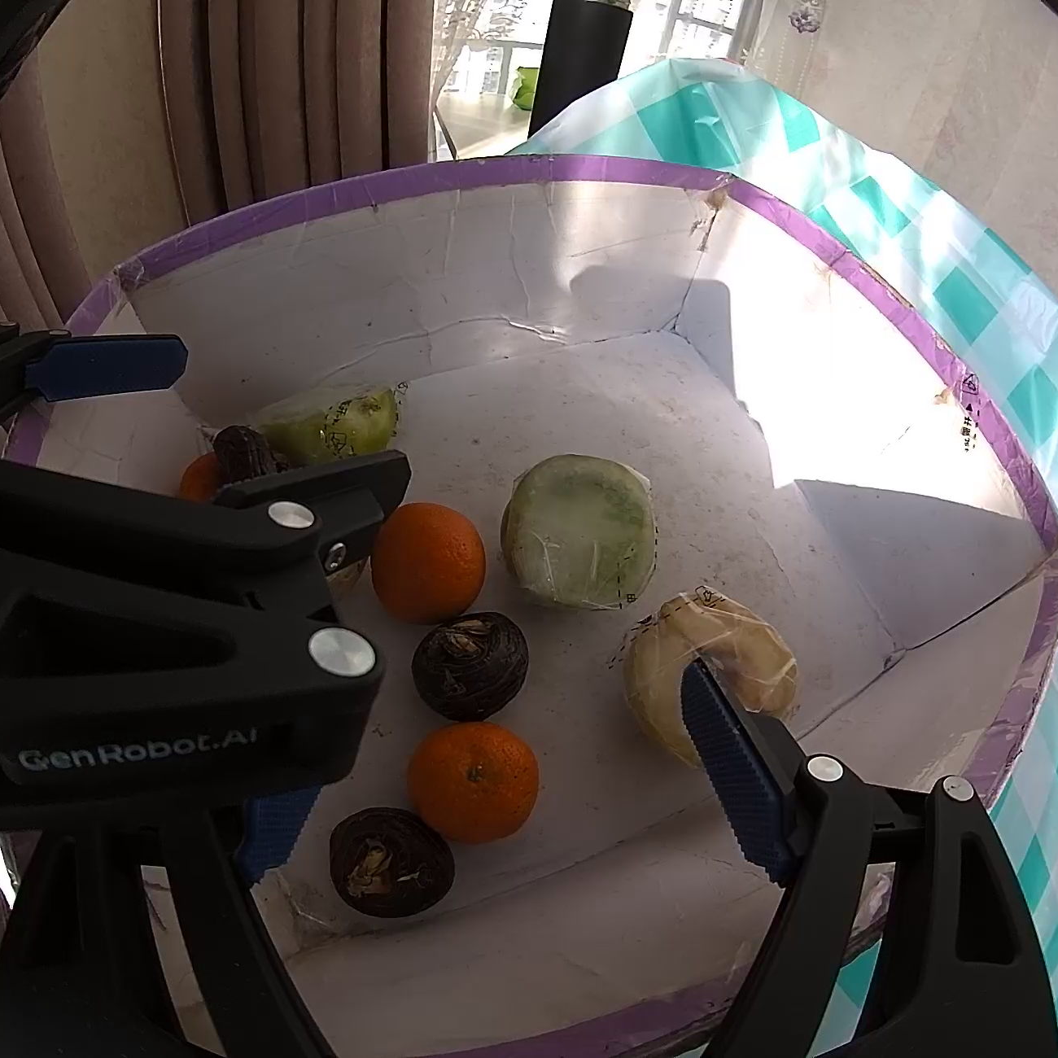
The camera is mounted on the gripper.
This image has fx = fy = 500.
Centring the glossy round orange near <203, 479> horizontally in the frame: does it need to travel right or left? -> right
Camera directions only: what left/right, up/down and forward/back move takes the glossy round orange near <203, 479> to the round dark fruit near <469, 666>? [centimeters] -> right: 11.3 cm; down: 6.6 cm; back: 1.5 cm
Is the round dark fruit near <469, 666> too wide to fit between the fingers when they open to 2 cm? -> yes
